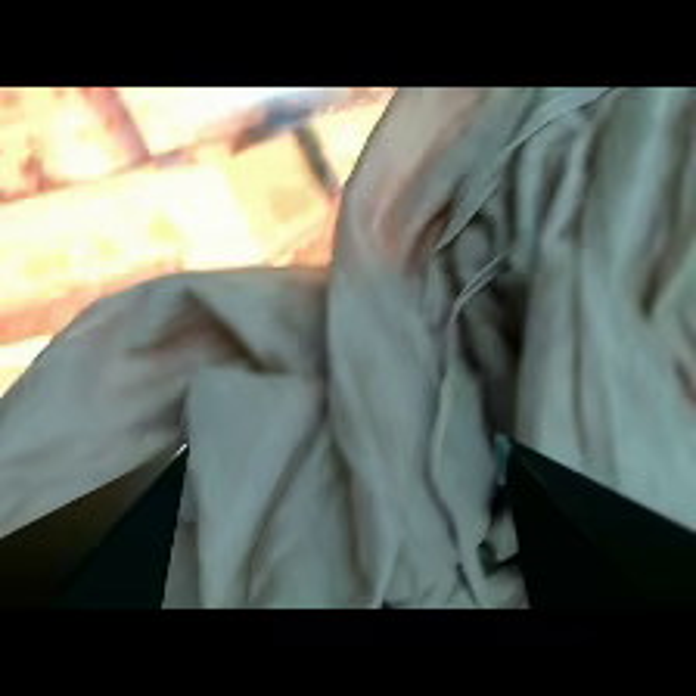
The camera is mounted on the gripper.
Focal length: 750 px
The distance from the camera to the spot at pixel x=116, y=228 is 37.5 cm.
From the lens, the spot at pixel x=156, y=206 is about 37.7 cm away.
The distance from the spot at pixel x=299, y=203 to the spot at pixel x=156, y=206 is 7.2 cm.
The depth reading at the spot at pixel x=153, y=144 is 37.5 cm.
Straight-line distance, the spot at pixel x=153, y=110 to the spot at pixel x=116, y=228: 6.2 cm.
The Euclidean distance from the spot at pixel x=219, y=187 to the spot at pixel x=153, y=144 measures 3.9 cm.
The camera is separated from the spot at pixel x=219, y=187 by 38.0 cm.
